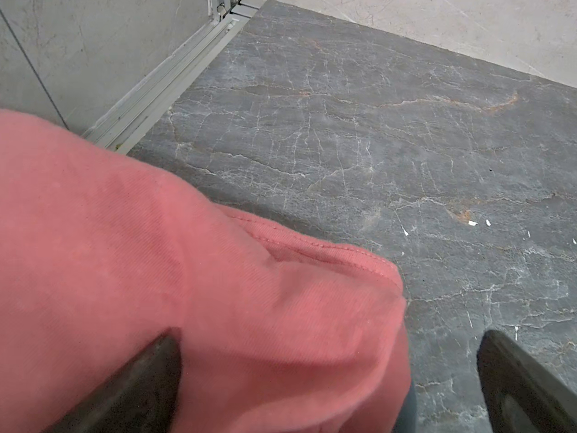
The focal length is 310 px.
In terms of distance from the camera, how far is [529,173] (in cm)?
25.5

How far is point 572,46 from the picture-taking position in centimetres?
33.6

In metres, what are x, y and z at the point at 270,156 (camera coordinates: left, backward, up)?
(0.013, -0.246, 0.046)

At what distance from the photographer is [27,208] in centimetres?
10.2

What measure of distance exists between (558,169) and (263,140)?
28.1 cm

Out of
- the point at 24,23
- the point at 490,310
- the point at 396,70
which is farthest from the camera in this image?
the point at 396,70

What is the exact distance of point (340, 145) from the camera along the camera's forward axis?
0.259 meters

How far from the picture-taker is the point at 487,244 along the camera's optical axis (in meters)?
0.214

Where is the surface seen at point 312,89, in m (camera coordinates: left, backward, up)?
(-0.026, -0.299, 0.121)

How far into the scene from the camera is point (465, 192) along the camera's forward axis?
0.239 meters

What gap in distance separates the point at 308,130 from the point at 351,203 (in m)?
0.079

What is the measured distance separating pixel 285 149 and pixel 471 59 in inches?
11.80

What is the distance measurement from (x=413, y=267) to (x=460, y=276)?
3.3cm

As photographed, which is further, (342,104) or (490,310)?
(342,104)

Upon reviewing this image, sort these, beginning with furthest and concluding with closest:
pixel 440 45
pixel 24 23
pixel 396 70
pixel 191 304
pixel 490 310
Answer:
pixel 440 45 > pixel 396 70 > pixel 24 23 > pixel 490 310 > pixel 191 304

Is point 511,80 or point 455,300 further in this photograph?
point 511,80

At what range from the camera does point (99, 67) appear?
0.300 m

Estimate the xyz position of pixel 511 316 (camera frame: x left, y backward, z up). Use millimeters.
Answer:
(-144, -187, -60)

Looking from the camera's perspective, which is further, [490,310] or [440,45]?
[440,45]

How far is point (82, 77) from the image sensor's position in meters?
0.288

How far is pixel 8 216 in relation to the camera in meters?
0.101

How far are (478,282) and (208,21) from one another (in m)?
0.442
